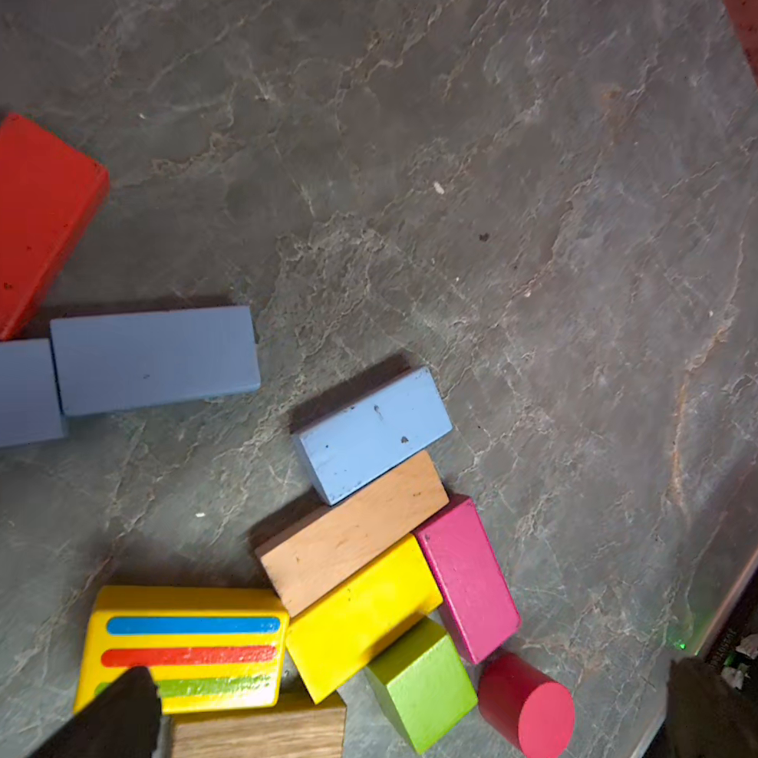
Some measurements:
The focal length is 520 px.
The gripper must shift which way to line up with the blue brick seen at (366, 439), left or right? left
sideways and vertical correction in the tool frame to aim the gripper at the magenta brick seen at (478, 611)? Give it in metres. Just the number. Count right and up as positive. (0.027, -0.086)
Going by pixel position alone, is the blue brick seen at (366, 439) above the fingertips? yes
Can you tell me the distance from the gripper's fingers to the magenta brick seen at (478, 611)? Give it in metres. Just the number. 0.130
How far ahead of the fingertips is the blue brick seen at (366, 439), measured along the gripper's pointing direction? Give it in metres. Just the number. 0.109
